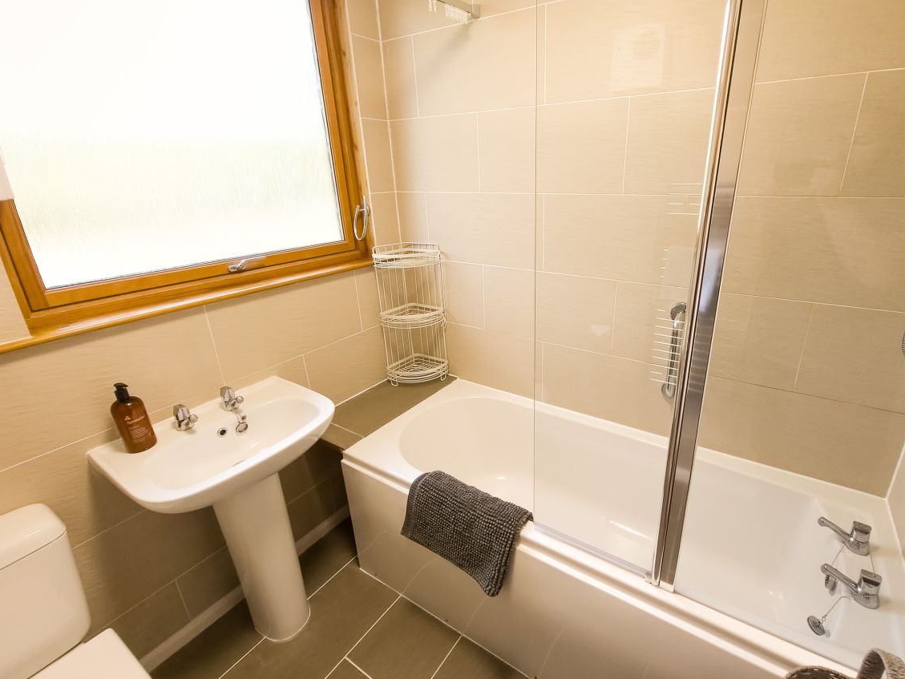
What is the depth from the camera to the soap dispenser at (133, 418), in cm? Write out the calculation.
Edge pixels: (117, 382), (143, 451)
True span across the line of sight ≈ 19.1 cm
Span in pixels = √((143 - 117)² + (451 - 382)²) = 74 px
Focal length ≈ 420 px
Distance from the camera = focal length · true span / span in pixels = 420 · 19.1 / 74 = 108.4 cm
